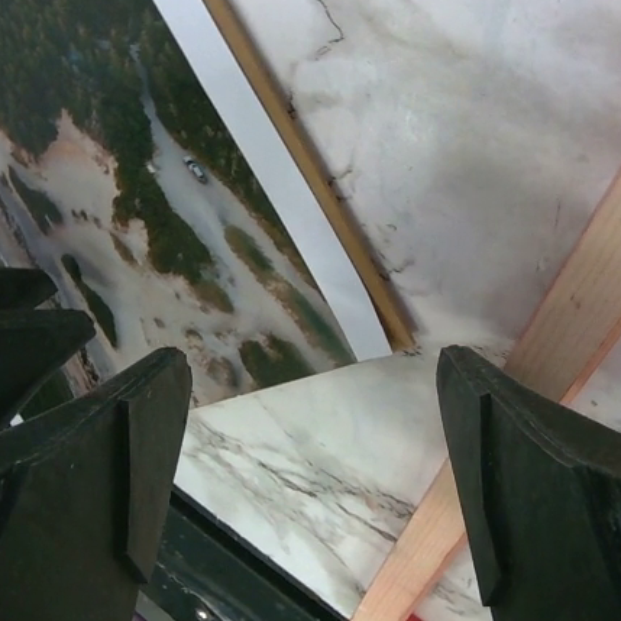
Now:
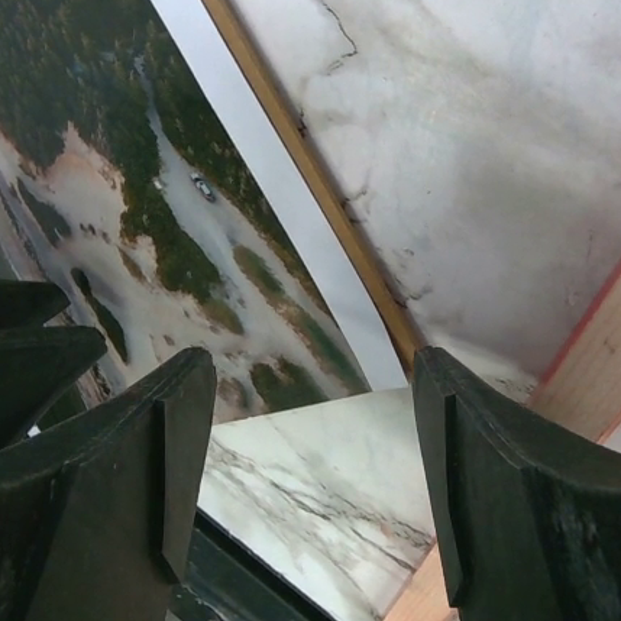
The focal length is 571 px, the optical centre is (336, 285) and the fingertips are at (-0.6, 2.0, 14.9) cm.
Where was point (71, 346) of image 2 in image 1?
[60, 328]
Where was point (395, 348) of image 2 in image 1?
[380, 320]
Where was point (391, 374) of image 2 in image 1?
[376, 345]
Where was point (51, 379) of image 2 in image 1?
[41, 361]
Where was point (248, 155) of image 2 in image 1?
[239, 137]
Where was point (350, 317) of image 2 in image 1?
[337, 291]
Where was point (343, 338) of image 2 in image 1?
[330, 311]
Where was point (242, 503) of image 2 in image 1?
[229, 485]
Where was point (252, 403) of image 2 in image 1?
[241, 381]
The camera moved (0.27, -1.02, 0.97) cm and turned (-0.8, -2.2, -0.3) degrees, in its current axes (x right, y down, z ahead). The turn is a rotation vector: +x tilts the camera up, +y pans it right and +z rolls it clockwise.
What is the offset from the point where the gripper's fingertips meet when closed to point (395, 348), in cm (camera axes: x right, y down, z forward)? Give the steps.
In image 1: (380, 320)
Lens distortion: small
Corrected for the turn = (380, 320) rotated by (0.8, 2.2, 0.3) degrees = (402, 312)
Shift in y = 312 - 348 = -36 px
Pixels from centre = 312 - 285 = 27 px
Depth = (focal length × move down - pixels from centre × move ahead) / shift = (571 × (-1.02) - 27 × 0.97) / (-36) = (-582.42 - 26.19) / (-36) = -608.61 / (-36) = 16.9 cm
Right of the camera = (x - centre x) × depth / focal length = (395 - 336) × 16.9 / 571 = 1.7 cm
Down from the camera = (y - centre y) × depth / focal length = (348 - 285) × 16.9 / 571 = 1.9 cm
From the fingertips = (right, down, depth) - fingertips = (1.7, 1.9, 16.9) - (-0.6, 2.0, 14.9) = (2.3, -0.1, 2.0) cm
Would the fingertips close on that exact spot? maybe
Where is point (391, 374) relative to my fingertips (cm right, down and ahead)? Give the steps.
In image 1: (376, 345)
Lens distortion: small
Corrected for the turn = (376, 345) rotated by (0.8, 2.2, 0.3) degrees = (398, 337)
Shift in y = 337 - 374 = -37 px
Pixels from centre = 337 - 285 = 52 px
Depth = (focal length × move down - pixels from centre × move ahead) / shift = (571 × (-1.02) - 52 × 0.97) / (-37) = (-582.42 - 50.44) / (-37) = -632.86 / (-37) = 17.1 cm
Right of the camera = (x - centre x) × depth / focal length = (391 - 336) × 17.1 / 571 = 1.6 cm
Down from the camera = (y - centre y) × depth / focal length = (374 - 285) × 17.1 / 571 = 2.7 cm
From the fingertips = (right, down, depth) - fingertips = (1.6, 2.7, 17.1) - (-0.6, 2.0, 14.9) = (2.2, 0.7, 2.2) cm
Would the fingertips close on that exact spot? no
